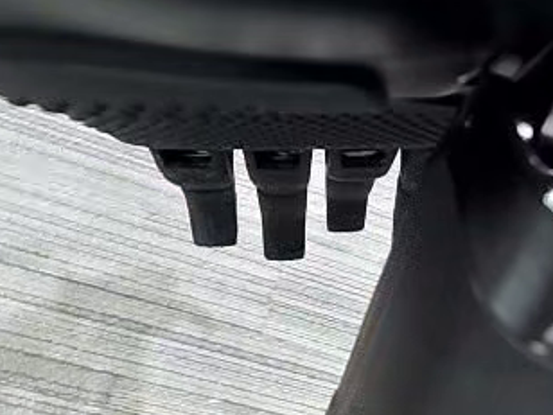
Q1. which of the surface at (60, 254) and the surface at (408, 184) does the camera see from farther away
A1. The surface at (60, 254).

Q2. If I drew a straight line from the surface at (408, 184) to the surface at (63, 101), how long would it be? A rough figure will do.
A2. 7 centimeters.

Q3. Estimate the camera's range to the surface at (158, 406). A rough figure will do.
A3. 59 centimeters.

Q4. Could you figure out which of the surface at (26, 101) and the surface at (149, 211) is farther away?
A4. The surface at (149, 211).

